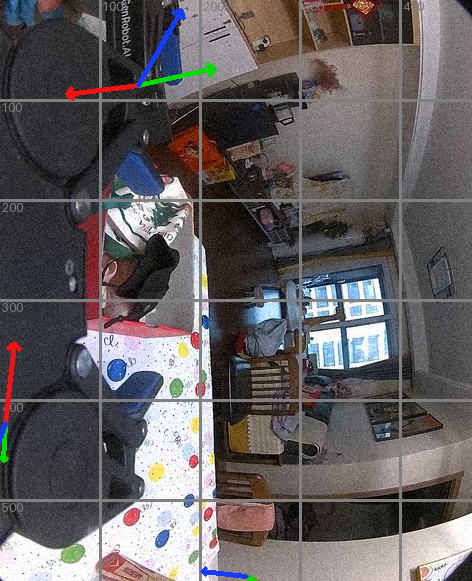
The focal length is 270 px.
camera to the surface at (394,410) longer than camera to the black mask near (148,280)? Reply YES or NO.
YES.
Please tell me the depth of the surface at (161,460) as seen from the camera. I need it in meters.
Around 0.46 m.
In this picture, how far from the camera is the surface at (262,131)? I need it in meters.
Around 2.13 m.
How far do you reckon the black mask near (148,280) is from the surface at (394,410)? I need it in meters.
Around 3.51 m.
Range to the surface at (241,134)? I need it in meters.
Around 2.17 m.
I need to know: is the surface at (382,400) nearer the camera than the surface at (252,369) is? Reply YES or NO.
NO.
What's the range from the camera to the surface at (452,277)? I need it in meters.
Around 2.32 m.
